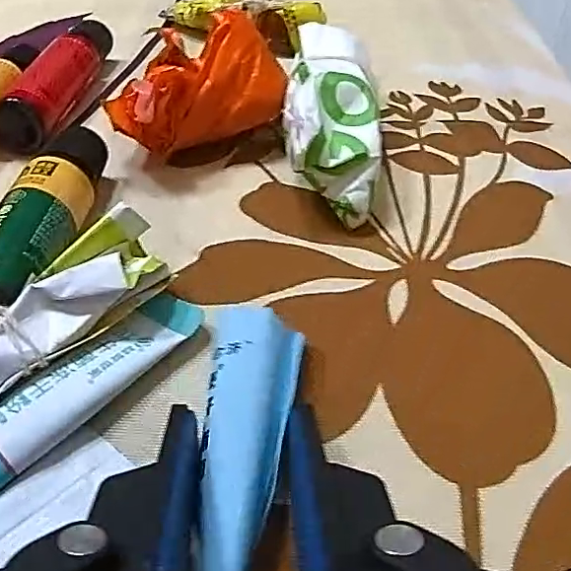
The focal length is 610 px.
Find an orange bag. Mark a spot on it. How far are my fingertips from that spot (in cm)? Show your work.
Where the fingertips would meet: pixel (250, 441), depth ≈ 12.9 cm
Orange bag: pixel (189, 103), depth ≈ 17.7 cm
Forward = object depth - fingertip depth = 17.7 - 12.9 = 4.8 cm
Right of the fingertips ≈ -1.8 cm
Down from the fingertips ≈ -8.7 cm
Distance = √(forward² + right² + down²) = √(4.8² + (-1.8)² + (-8.7)²) = 10.1 cm
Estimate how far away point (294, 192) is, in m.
0.180
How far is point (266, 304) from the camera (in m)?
0.152
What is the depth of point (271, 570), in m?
0.108
